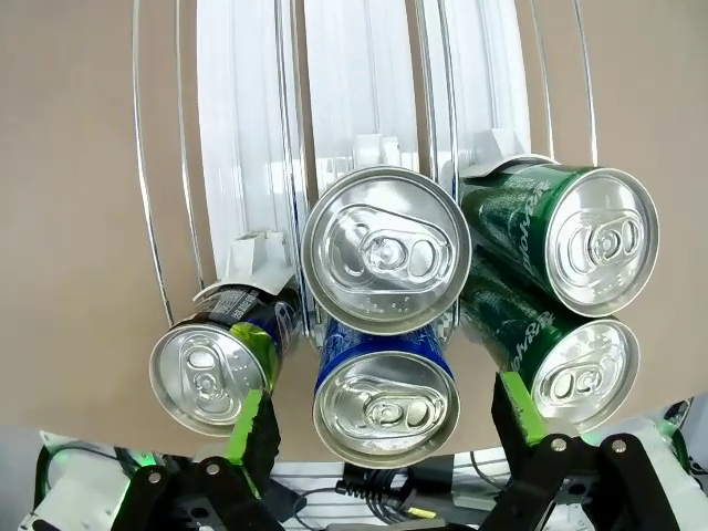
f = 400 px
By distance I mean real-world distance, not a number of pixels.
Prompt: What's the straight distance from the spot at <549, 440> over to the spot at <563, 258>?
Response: 2.3 in

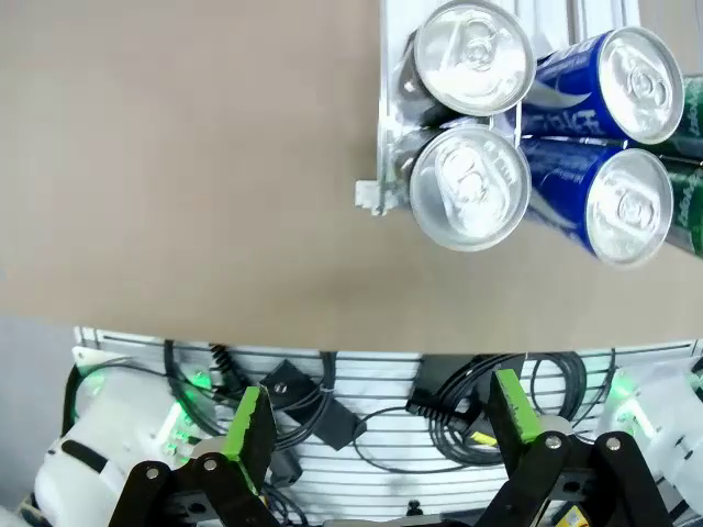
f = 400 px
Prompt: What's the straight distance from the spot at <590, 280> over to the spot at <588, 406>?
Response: 13.2 in

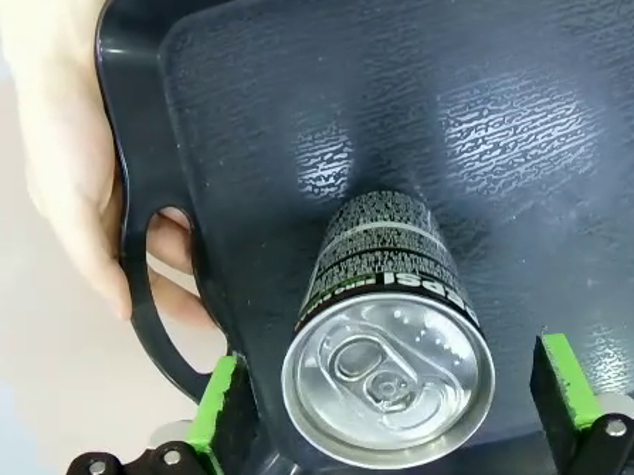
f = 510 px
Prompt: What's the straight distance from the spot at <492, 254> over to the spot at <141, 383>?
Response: 16.7 in

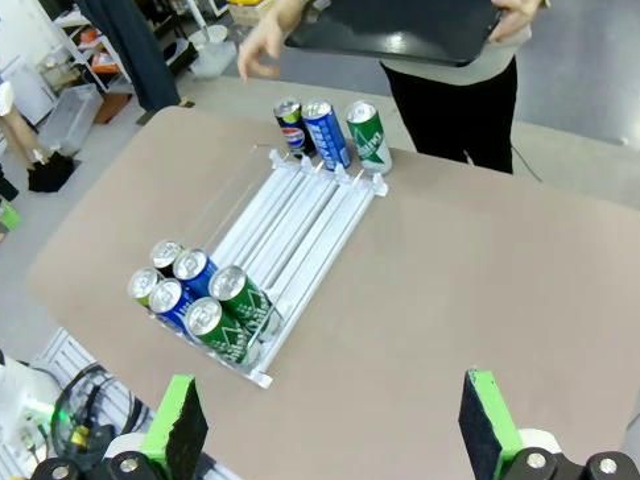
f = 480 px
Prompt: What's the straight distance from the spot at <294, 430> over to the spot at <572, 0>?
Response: 117.8 in

